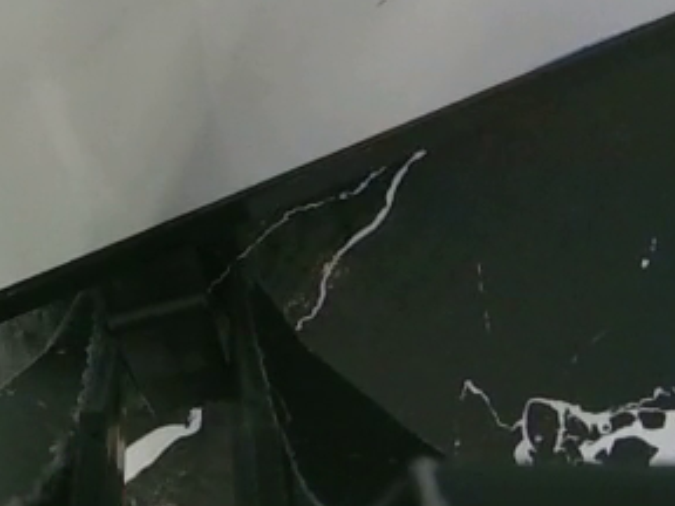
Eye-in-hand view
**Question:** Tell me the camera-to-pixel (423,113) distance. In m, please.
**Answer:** 0.152

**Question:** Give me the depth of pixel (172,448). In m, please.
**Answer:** 0.163

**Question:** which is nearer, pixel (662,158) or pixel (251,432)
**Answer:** pixel (251,432)

